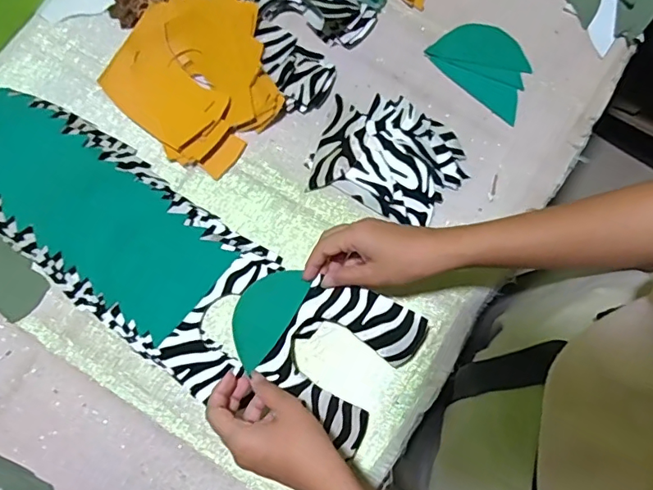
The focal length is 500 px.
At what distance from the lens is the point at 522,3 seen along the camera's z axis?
0.58 m

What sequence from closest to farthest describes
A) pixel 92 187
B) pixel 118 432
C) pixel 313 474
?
pixel 313 474 → pixel 118 432 → pixel 92 187

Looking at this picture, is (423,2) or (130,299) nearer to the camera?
(130,299)

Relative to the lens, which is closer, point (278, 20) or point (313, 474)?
point (313, 474)

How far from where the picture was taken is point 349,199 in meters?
0.53

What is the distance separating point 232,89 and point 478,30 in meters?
0.29

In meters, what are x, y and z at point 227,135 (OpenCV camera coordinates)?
(-0.108, -0.120, 0.549)

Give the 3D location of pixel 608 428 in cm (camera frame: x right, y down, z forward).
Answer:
(13.3, 8.7, 23.6)

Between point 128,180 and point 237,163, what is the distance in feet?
0.38

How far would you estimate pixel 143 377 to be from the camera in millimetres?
496

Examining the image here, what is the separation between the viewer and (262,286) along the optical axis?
0.48 m

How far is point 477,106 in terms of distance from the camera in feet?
1.83

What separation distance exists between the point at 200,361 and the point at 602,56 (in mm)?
550

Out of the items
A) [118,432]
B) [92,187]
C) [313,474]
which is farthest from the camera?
[92,187]

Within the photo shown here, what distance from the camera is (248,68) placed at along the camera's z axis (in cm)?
53.4

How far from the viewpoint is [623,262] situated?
0.38 metres

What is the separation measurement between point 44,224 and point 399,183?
1.226ft

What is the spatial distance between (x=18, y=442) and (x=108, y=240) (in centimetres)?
21.1

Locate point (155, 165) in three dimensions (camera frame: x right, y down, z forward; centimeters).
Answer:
(-18.7, -8.8, 54.9)

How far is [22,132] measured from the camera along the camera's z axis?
55.3cm

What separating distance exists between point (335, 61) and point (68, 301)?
1.274 ft

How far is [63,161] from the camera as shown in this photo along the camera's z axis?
54.3 cm

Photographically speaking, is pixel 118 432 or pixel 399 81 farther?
pixel 399 81
